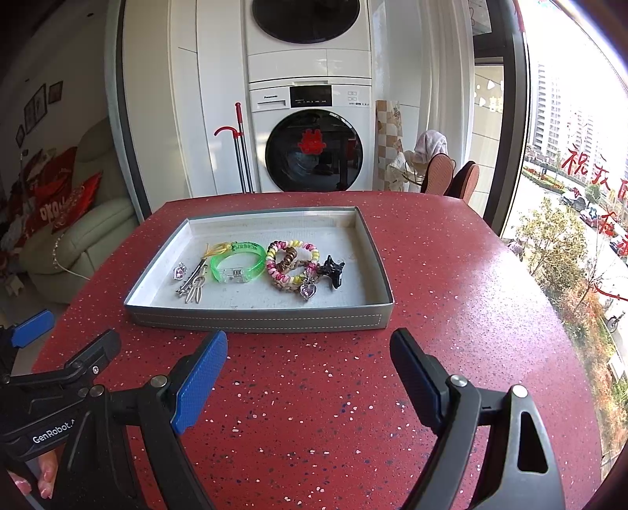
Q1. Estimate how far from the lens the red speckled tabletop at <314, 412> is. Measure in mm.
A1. 165 mm

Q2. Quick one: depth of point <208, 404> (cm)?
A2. 16.9 cm

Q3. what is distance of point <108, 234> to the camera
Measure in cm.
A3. 82.6 cm

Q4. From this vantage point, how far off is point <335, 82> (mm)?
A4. 874 mm

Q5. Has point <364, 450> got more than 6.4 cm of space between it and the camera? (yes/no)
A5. Yes

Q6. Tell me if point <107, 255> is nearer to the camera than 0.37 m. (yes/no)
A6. No

